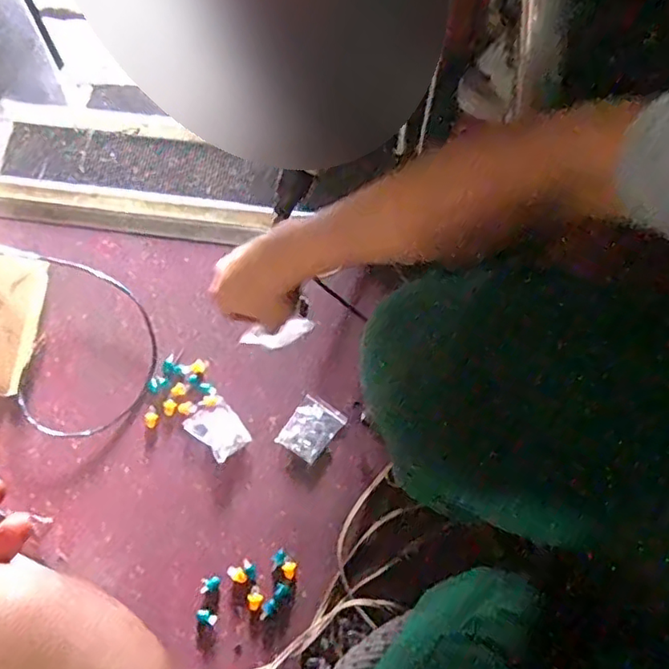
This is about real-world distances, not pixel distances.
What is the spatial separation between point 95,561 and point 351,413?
353mm

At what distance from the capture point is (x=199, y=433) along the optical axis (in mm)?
755

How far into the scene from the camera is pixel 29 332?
80.5 cm

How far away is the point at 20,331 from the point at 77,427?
0.15m

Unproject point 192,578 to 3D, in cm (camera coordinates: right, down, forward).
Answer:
(-16.9, 28.9, 71.2)

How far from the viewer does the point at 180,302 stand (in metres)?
0.80

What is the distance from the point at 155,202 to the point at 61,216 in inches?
5.68

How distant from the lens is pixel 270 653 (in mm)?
687

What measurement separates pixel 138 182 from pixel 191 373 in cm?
56.9

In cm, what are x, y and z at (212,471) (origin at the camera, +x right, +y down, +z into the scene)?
(-15.2, 16.9, 74.5)

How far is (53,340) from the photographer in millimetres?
807

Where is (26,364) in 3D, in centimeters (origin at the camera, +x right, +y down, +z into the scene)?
(-40.9, 4.0, 79.9)

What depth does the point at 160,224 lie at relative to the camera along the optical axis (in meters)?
0.86

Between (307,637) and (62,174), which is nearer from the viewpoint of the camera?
(307,637)

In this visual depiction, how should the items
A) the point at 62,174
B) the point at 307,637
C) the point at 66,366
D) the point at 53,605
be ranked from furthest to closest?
the point at 62,174, the point at 66,366, the point at 307,637, the point at 53,605

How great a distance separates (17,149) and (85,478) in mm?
796

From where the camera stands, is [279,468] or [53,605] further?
[279,468]

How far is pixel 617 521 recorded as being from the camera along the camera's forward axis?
1.386 feet

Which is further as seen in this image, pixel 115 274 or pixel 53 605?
pixel 115 274

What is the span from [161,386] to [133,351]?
0.196ft

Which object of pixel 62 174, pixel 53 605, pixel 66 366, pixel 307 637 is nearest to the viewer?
pixel 53 605

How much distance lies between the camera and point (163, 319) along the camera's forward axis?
2.610ft

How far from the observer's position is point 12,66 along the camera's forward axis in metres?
1.29
